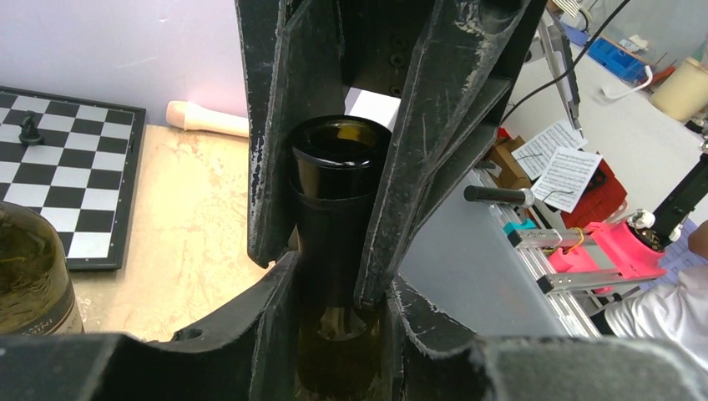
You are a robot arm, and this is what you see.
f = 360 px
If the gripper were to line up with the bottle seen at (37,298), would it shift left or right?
left
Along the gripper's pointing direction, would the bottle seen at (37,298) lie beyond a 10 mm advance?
yes
